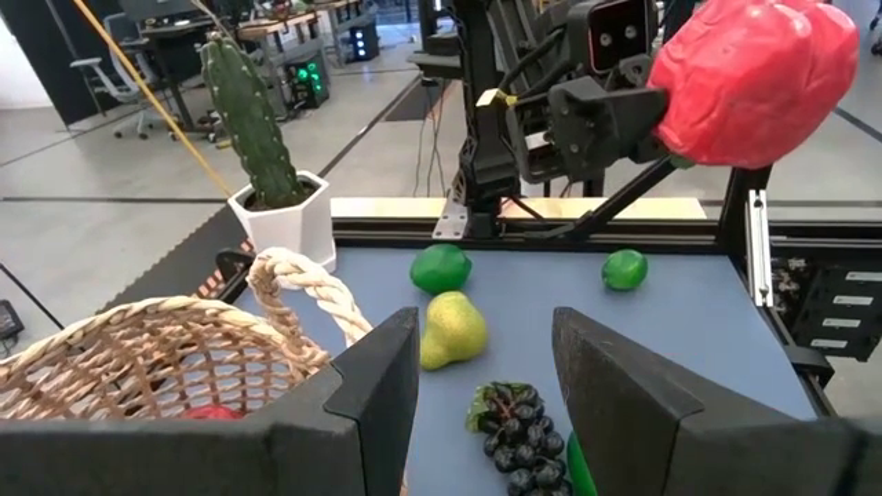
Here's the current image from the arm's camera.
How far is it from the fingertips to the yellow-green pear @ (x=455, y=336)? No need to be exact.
Approx. 16 inches

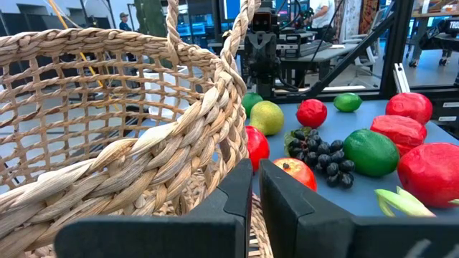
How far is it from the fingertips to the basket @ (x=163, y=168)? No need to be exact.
Approx. 2 inches

